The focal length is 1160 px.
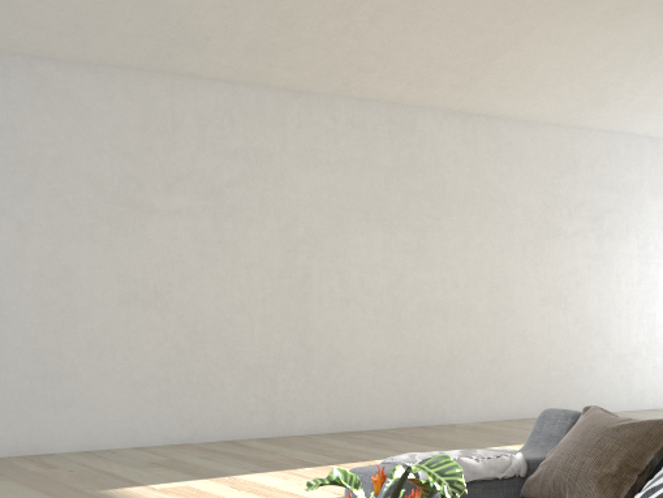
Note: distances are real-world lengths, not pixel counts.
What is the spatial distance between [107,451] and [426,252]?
3244mm

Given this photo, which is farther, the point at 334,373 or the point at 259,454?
the point at 334,373

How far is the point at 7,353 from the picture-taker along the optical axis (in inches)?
328

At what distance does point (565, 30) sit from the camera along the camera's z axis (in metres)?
9.34

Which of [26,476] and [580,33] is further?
[580,33]

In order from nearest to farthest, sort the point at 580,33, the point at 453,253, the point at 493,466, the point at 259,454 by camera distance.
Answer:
the point at 493,466, the point at 259,454, the point at 580,33, the point at 453,253

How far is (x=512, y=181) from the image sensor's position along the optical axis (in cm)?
1062

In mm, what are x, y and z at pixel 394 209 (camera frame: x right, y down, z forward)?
(537, -336, 9964)

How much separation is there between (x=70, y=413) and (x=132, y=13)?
2818 mm

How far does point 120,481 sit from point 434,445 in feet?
8.44

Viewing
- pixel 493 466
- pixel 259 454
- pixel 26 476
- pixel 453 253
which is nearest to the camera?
pixel 493 466

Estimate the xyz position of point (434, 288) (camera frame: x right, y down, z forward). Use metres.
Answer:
(0.90, 0.35, 10.13)

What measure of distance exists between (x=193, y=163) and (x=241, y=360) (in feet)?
5.08

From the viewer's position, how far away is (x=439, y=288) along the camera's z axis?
10.2m

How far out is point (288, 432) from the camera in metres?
9.37

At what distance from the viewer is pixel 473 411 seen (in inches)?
405

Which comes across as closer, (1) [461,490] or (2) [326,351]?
(1) [461,490]

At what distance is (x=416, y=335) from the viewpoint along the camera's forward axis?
10.0m

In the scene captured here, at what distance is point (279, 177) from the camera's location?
944cm

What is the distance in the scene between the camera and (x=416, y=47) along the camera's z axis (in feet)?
30.2

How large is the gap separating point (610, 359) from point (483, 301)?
168cm

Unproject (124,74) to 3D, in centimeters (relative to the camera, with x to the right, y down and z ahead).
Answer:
(-148, -124, 885)

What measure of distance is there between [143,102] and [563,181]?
13.5 ft
